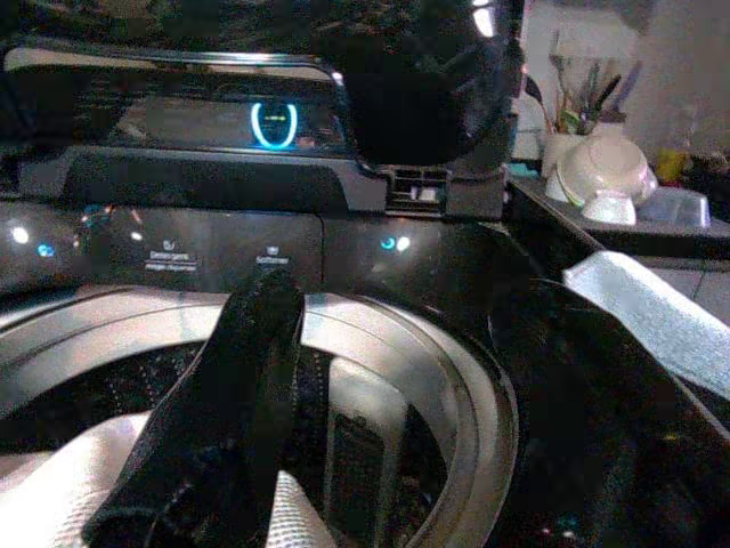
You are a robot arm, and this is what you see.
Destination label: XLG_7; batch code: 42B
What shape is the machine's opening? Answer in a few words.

Round, with a metallic rim

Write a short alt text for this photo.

A view into an open top-loading washing machine, with dishes and utensils on a counter to the right.

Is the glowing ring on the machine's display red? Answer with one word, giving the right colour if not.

Blue

Which is the far one, the spot at (173, 411) or the drum located at (376, 389)?

Between the spot at (173, 411) and the drum located at (376, 389), the more distant from the lens is the drum located at (376, 389).

Would the spot at (690, 186) be more than 60 cm from the camera in this shot? True or false?

True

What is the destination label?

The destination label is XLG_7.

